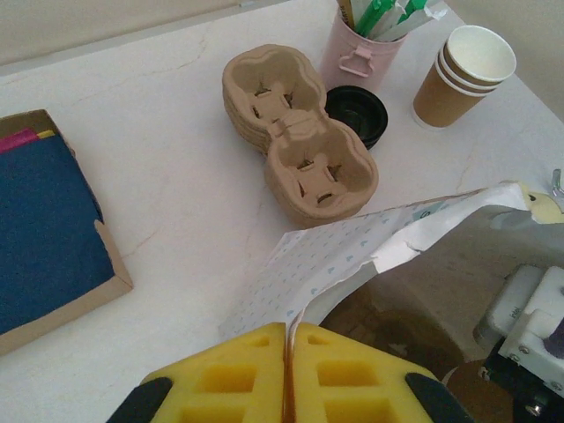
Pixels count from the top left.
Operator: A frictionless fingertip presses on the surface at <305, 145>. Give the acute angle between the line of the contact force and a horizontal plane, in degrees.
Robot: 15 deg
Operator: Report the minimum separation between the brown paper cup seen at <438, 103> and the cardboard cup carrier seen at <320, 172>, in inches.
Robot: 5.9 inches
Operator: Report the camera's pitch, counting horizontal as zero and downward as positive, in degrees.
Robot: 65 deg
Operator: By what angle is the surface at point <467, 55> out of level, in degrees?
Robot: 3 deg
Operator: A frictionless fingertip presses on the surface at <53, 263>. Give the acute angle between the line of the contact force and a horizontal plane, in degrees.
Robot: 89 deg
